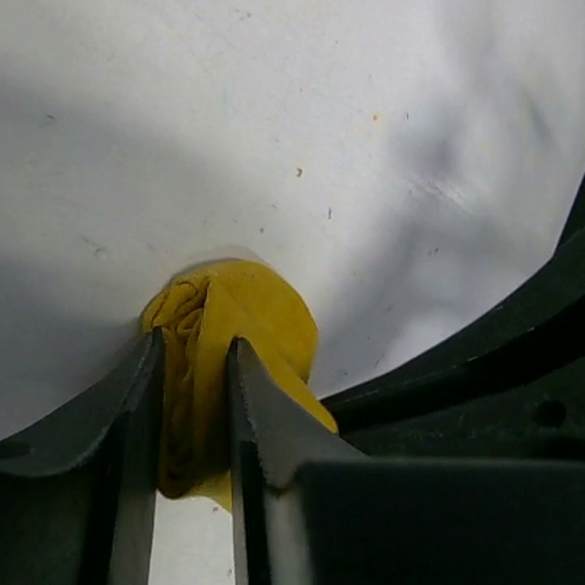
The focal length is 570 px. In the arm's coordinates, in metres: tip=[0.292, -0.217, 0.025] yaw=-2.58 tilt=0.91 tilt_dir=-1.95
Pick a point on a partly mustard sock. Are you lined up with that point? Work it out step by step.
Partly mustard sock: at (215, 304)
Where the gripper would land if lowered vertically: (198, 347)
Error right in the image ~ 0.008 m
Error up in the image ~ 0.009 m
Image right, in the arm's axes = (cos(yaw), sin(yaw)) = (cos(-2.58), sin(-2.58)) = (-0.846, -0.533)
Image up, in the arm's axes = (-sin(yaw), cos(yaw)) = (0.533, -0.846)
Move = error right * image right + error up * image up = 0.008 * (-0.846, -0.533) + 0.009 * (0.533, -0.846) = (-0.002, -0.012) m
New position = tip + move = (0.292, -0.217) + (-0.002, -0.012) = (0.290, -0.229) m
Distance to move = sqrt((-0.002)**2 + (-0.012)**2) = 0.012 m
Lined up (within 0.02 m)? 0.012 < 0.02, so yes
